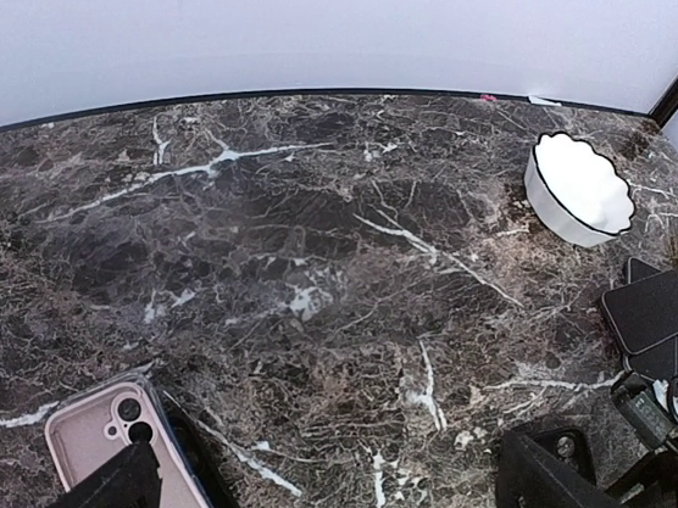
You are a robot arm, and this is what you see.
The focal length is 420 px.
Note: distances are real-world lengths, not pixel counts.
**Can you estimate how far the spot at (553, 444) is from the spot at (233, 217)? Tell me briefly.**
Just about 0.33 meters.

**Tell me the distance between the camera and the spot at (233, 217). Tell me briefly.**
Somewhere near 0.34 meters.

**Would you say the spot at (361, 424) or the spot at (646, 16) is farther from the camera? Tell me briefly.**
The spot at (646, 16) is deeper.

